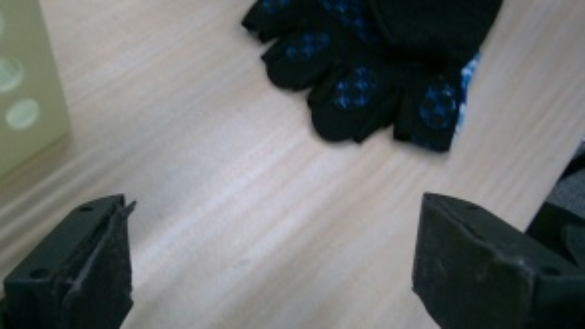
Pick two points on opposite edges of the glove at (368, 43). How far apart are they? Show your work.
Real span ≈ 8.5 cm
Opposite edges: (251, 33), (474, 53)
Apparent span = √((474 - 251)² + (53 - 33)²) = 224 px
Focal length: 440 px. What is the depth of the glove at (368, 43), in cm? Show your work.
Distance = focal length × real span / apparent span = 440 × 8.5 / 224 = 16.7 cm
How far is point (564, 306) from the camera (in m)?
0.062
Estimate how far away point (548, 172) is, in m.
0.157
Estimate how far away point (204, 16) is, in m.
0.176
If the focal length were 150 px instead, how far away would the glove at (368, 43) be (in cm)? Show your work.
Distance = focal length × real span / apparent span = 150 × 8.5 / 224 = 5.7 cm
